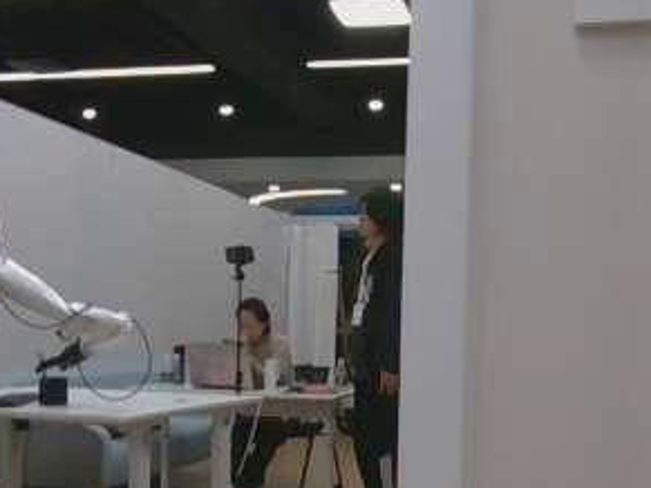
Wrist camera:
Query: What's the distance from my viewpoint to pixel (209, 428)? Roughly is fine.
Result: 5.1 m
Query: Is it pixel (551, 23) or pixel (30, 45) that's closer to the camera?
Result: Pixel (551, 23)
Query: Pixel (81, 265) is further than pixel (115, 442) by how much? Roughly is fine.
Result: 1.1 m
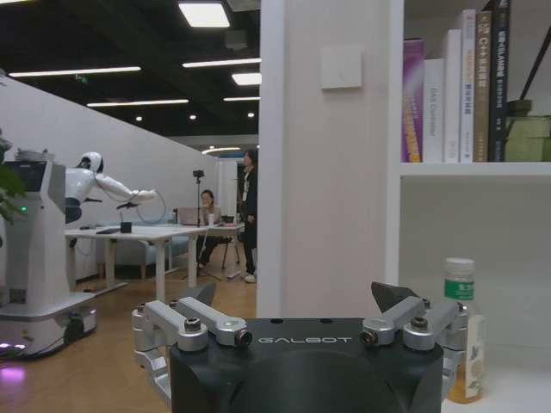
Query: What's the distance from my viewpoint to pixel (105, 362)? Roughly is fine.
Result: 2.1 m
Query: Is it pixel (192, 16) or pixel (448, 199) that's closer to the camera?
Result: Pixel (448, 199)
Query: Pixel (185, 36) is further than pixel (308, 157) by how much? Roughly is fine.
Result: 5.1 m
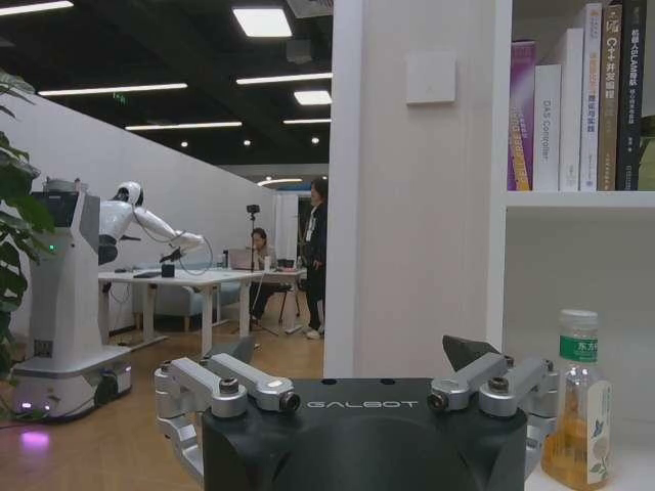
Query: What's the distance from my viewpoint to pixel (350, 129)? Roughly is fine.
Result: 0.7 m
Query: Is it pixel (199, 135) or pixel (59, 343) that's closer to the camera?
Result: Pixel (59, 343)
